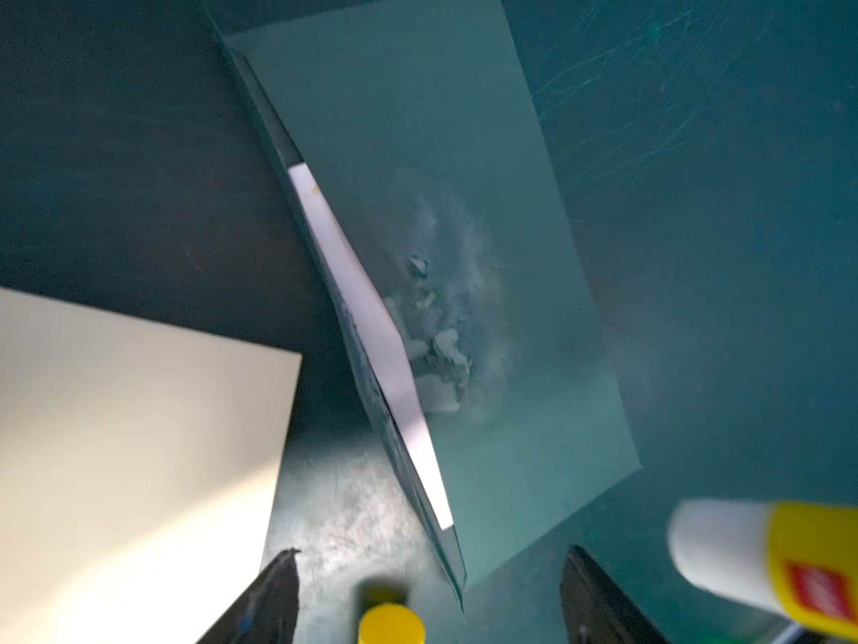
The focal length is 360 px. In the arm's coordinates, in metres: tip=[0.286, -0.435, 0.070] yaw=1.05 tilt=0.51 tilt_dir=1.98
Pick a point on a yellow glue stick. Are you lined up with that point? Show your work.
Yellow glue stick: at (828, 560)
Where the gripper would land: (388, 463)
Offset right in the picture ≈ 0.083 m
Offset up in the picture ≈ 0.004 m
Picture right, in the arm's axes = (cos(yaw), sin(yaw)) = (cos(1.05), sin(1.05)) = (0.498, 0.867)
Picture up, in the arm's axes = (-sin(yaw), cos(yaw)) = (-0.867, 0.498)
Move = offset right × picture right + offset up × picture up = 0.083 × (0.498, 0.867) + 0.004 × (-0.867, 0.498) = (0.038, 0.074) m
New position = tip + move = (0.286, -0.435) + (0.038, 0.074) = (0.324, -0.361) m
Distance to move = √(0.038² + 0.074²) = 0.083 m
Lined up (within 0.02 m)? 0.083 ≥ 0.02, so no
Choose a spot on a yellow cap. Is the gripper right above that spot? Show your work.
Yellow cap: at (389, 624)
Where the gripper would land: (388, 463)
Offset right in the picture ≈ -0.002 m
Offset up in the picture ≈ -0.062 m
Picture right, in the arm's axes = (cos(yaw), sin(yaw)) = (cos(1.05), sin(1.05)) = (0.498, 0.867)
Picture up, in the arm's axes = (-sin(yaw), cos(yaw)) = (-0.867, 0.498)
Move = offset right × picture right + offset up × picture up = -0.002 × (0.498, 0.867) + (-0.062) × (-0.867, 0.498) = (0.053, -0.033) m
New position = tip + move = (0.286, -0.435) + (0.053, -0.033) = (0.339, -0.468) m
Distance to move = √(0.053² + (-0.033)²) = 0.062 m
Lined up (within 0.02 m)? 0.062 ≥ 0.02, so no
